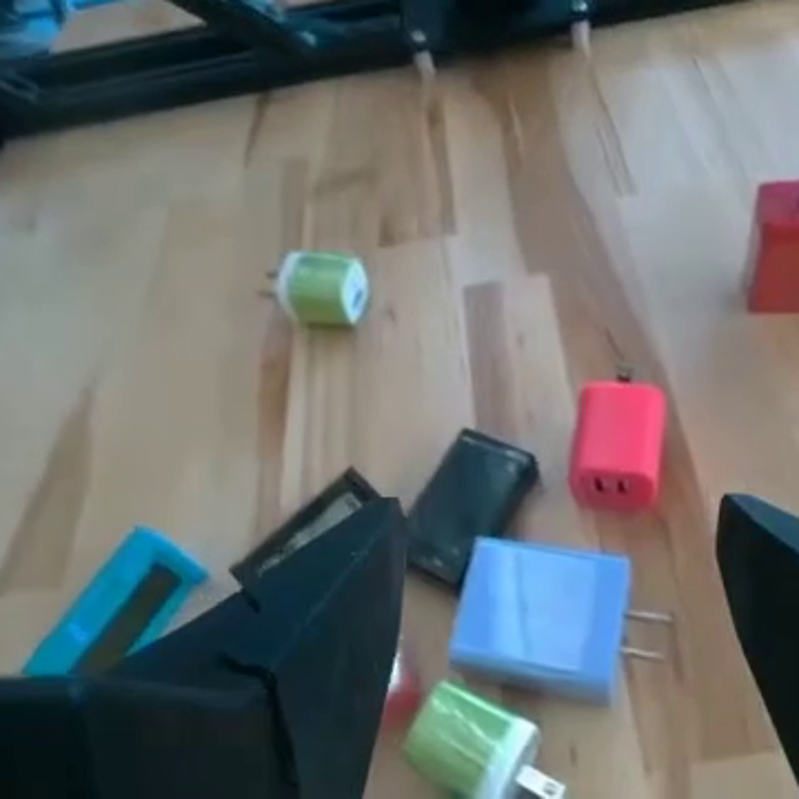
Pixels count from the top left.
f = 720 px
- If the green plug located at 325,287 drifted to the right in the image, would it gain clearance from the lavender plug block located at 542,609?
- no
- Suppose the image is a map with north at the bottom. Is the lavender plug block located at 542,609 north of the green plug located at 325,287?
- yes
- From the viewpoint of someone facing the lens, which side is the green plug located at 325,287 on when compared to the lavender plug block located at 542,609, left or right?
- right
